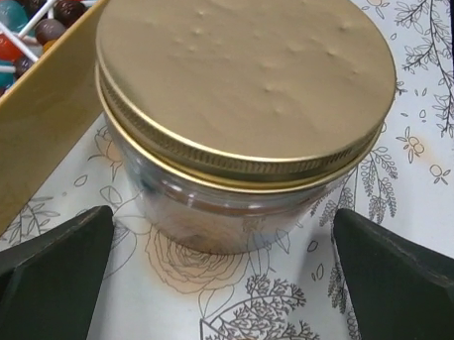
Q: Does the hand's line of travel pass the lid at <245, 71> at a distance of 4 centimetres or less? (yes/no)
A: No
